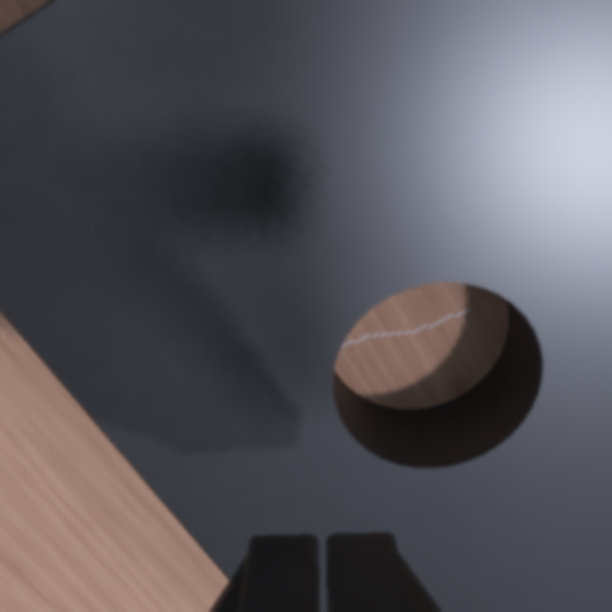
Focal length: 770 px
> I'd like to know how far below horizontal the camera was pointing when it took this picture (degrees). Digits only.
66
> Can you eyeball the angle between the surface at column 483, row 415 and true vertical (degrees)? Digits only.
0
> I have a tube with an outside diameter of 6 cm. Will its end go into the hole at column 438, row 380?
Nope
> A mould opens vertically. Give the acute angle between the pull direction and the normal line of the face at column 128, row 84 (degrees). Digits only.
0
